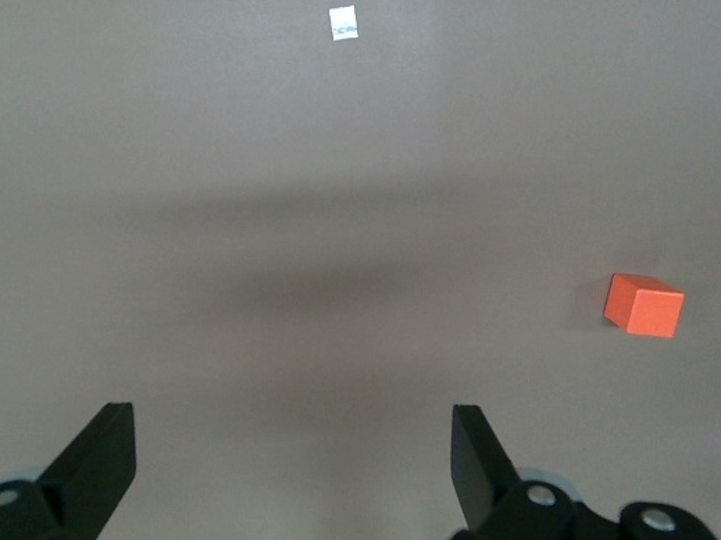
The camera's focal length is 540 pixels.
[request] How far above or below the gripper's pointing line does the small white tag at (345, 22) sit in the in-hand camera?
[reply] Approximately 8.4 inches up.
[request] In the left-right direction, how far is the small white tag at (345, 22) from the fingers?
[reply] 1.0 inches to the right or so.
[request] how far till the fingertips are even with the small white tag at (345, 22)
[reply] 14.8 inches.
